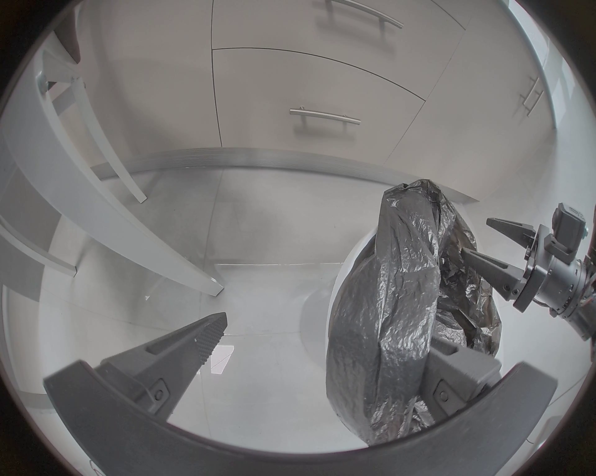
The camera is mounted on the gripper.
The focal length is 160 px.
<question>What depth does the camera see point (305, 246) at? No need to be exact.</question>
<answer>0.39m.</answer>
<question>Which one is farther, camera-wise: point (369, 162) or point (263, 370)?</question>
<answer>Point (369, 162) is further away.</answer>
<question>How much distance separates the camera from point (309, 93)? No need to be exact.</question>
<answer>Approximately 0.26m.</answer>
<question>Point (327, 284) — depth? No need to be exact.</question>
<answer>That's 0.36m.</answer>
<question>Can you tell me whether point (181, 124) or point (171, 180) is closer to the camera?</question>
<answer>Point (181, 124), I think.</answer>
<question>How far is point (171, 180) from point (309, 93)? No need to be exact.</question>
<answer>Looks like 0.47m.</answer>
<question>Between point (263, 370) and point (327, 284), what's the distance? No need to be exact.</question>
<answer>Just about 0.23m.</answer>
